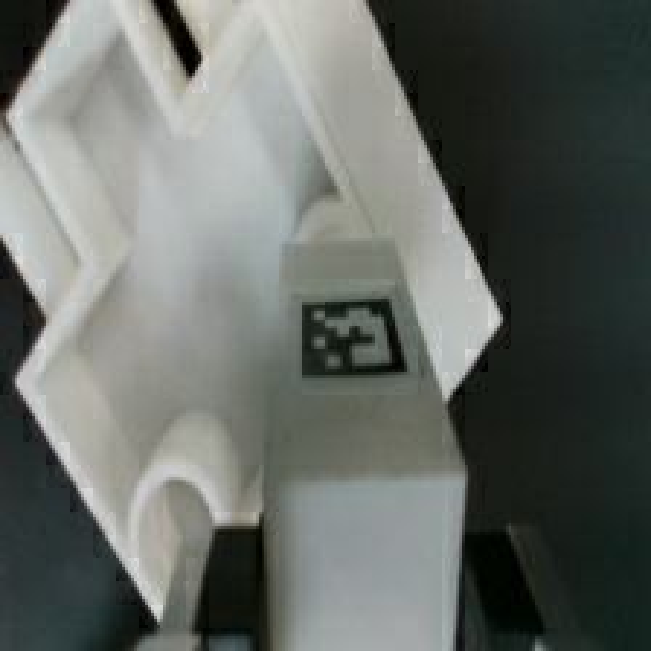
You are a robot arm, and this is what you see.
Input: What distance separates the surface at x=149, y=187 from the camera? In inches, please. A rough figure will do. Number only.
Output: 7
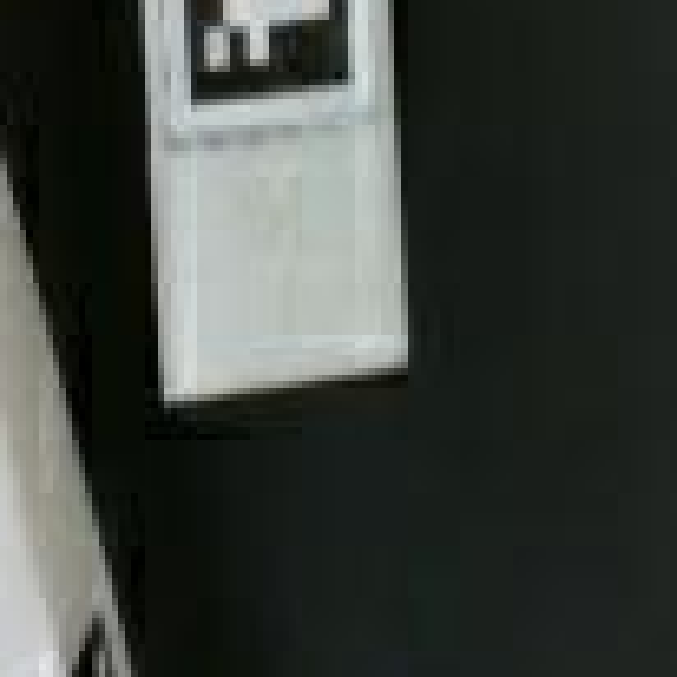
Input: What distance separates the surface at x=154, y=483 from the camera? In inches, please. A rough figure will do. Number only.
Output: 6
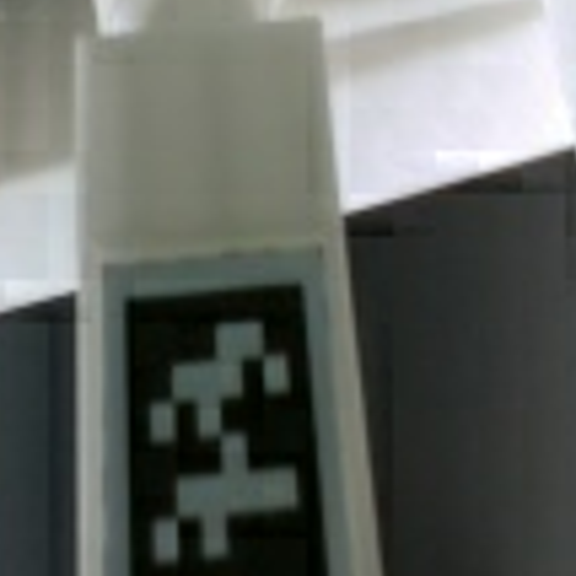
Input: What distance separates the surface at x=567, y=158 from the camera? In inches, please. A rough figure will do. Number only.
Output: 9
